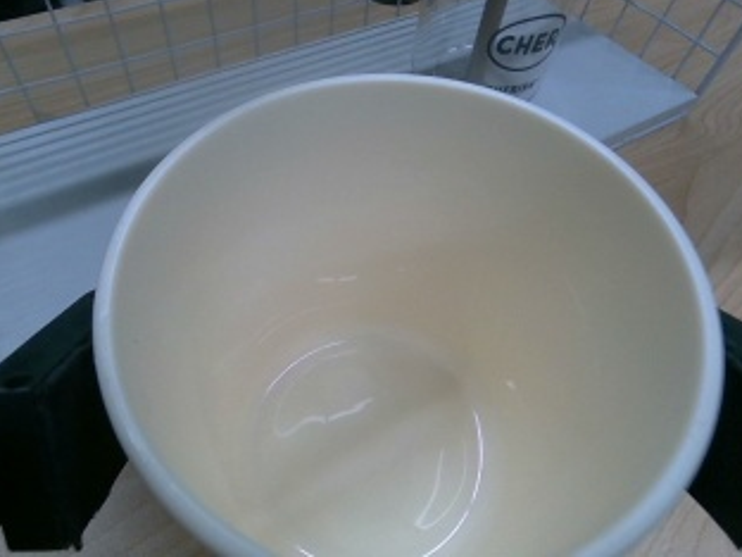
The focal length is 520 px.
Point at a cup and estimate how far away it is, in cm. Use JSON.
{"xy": [407, 320], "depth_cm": 13.9}
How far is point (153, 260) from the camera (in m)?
0.081
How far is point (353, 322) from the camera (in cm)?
14.1
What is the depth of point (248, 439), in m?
0.119
